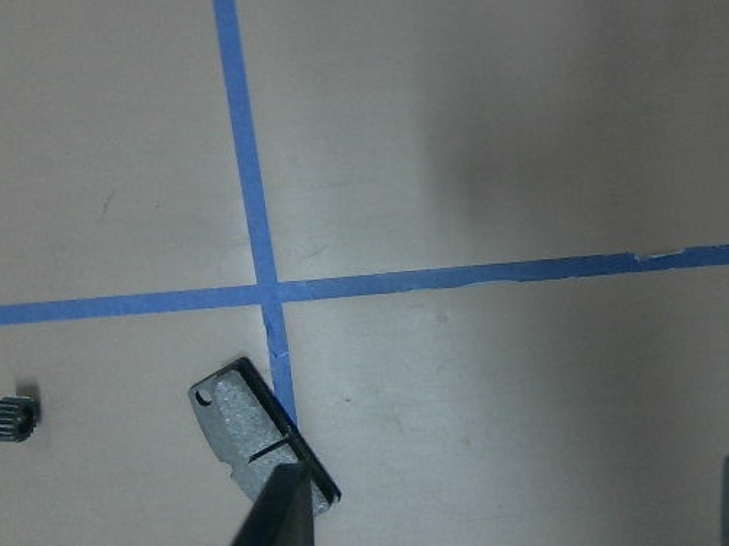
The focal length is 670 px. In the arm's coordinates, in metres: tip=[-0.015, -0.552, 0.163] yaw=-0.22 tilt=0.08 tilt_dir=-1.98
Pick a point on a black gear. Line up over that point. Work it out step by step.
Black gear: pixel (16, 412)
Going straight down, the gripper lands at: (491, 288)
Offset right in the picture: about -0.234 m
Offset up in the picture: about -0.062 m
Picture right, in the arm's axes = (cos(yaw), sin(yaw)) = (cos(-0.22), sin(-0.22)) = (0.976, -0.218)
Picture up, in the arm's axes = (-sin(yaw), cos(yaw)) = (0.218, 0.976)
Move = offset right * picture right + offset up * picture up = -0.234 * (0.976, -0.218) + (-0.062) * (0.218, 0.976) = (-0.242, -0.009) m
Goal = tip + move = (-0.015, -0.552) + (-0.242, -0.009) = (-0.257, -0.561) m
Distance to move = sqrt((-0.242)^2 + (-0.009)^2) = 0.242 m
Already lined up (within 0.02 m)? 0.242 >= 0.02, so no
